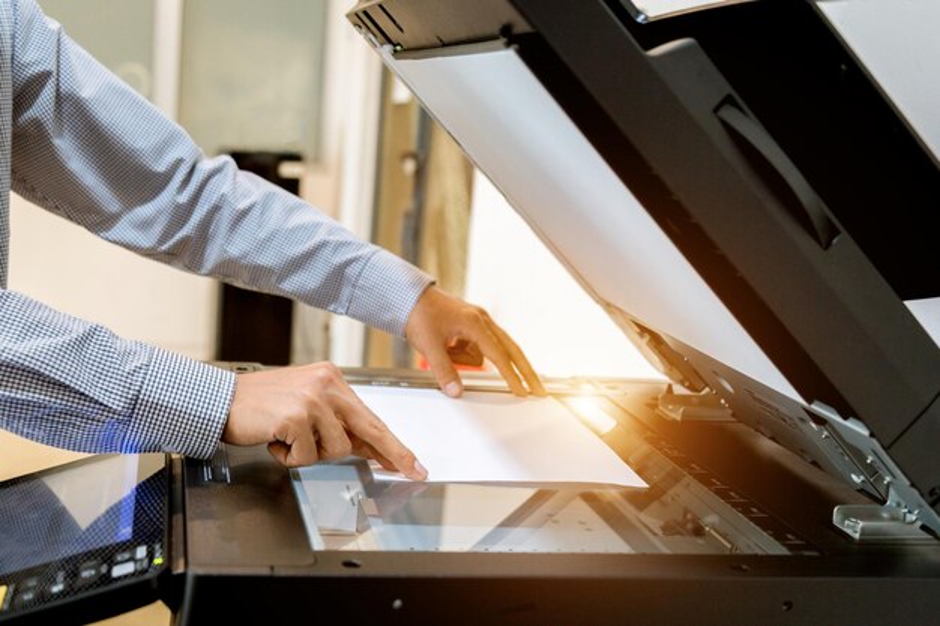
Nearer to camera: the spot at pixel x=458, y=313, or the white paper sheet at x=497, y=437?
white paper sheet at x=497, y=437

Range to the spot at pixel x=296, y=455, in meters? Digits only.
1.187

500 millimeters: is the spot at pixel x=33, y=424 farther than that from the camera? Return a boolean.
true

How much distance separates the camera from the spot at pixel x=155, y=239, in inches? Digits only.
63.4

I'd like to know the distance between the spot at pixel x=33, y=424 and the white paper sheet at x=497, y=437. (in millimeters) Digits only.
374

